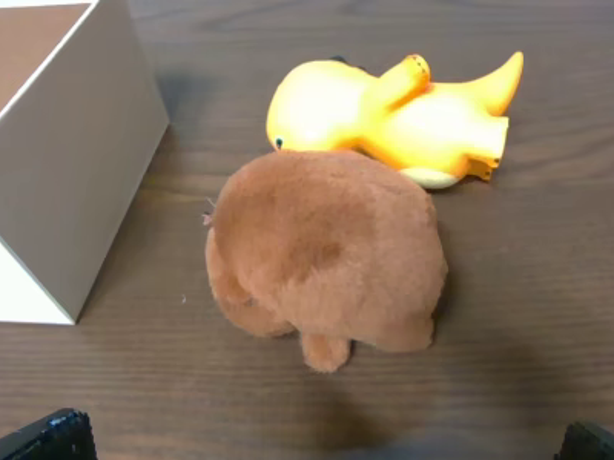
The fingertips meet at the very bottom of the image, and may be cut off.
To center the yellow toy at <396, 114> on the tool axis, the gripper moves 3.9 cm right and 3.8 cm up.
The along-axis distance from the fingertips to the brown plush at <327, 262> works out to 10.2 cm.
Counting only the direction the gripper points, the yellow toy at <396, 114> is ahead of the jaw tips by 20.8 cm.
